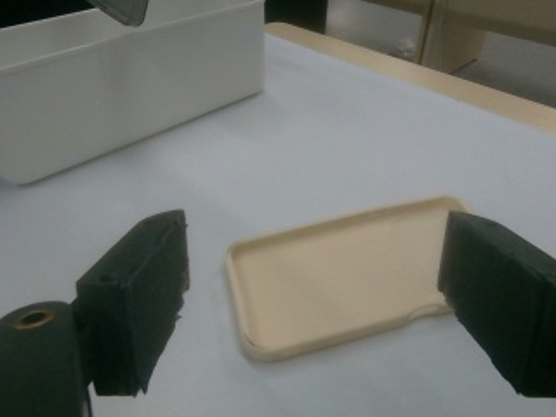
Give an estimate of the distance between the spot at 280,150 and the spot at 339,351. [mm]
roughly 189 millimeters

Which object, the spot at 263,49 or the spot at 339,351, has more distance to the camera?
the spot at 263,49

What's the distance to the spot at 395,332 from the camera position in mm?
roughly 203 millimeters

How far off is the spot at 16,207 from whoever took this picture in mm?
roughly 294 millimeters

